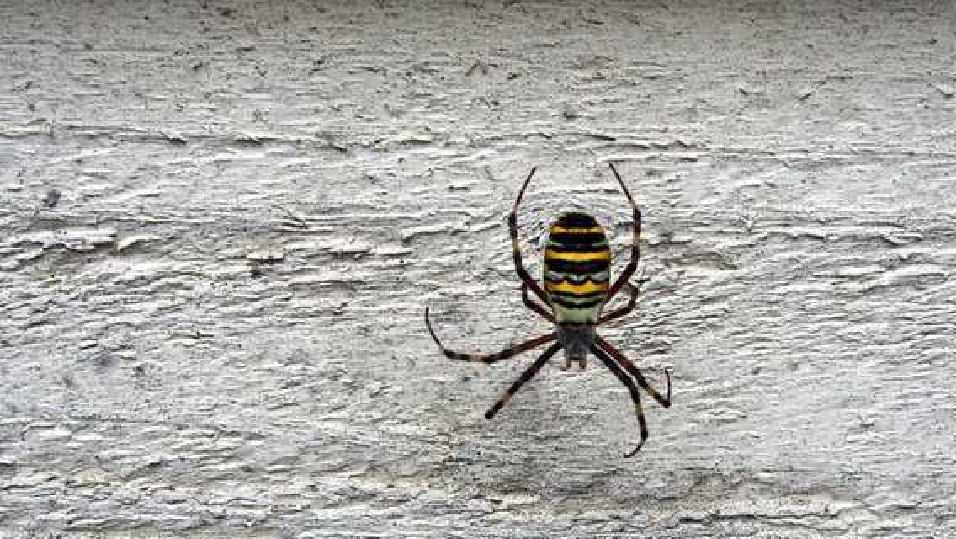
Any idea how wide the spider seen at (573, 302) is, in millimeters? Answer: 29
